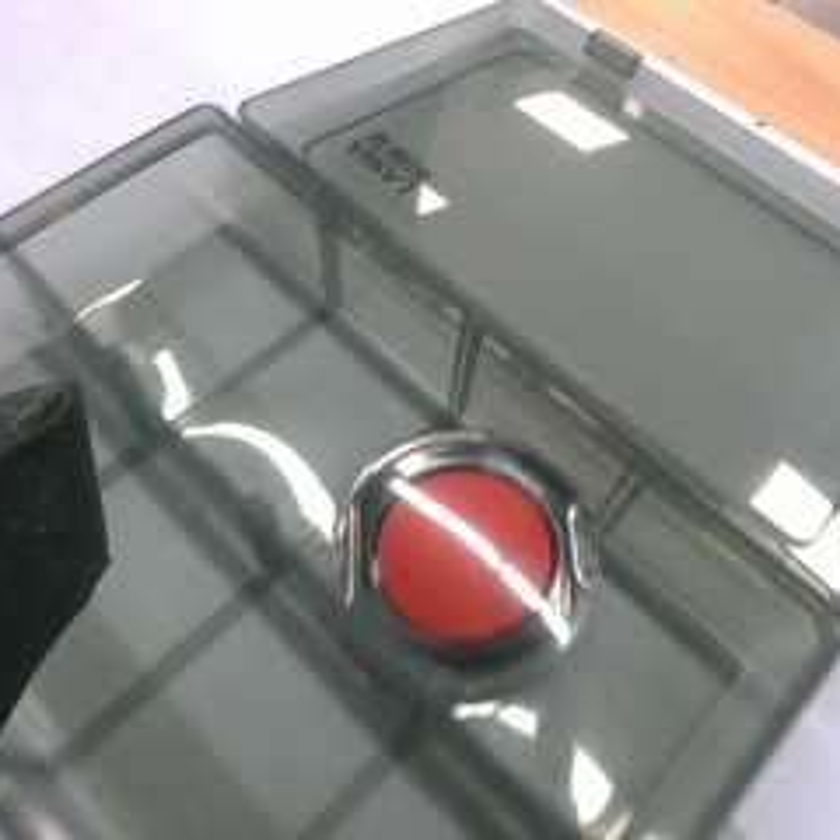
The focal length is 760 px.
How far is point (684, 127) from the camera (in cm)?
26.2
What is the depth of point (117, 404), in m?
0.202
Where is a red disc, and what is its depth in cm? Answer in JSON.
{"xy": [463, 533], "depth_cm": 17.8}
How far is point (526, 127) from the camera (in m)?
0.259
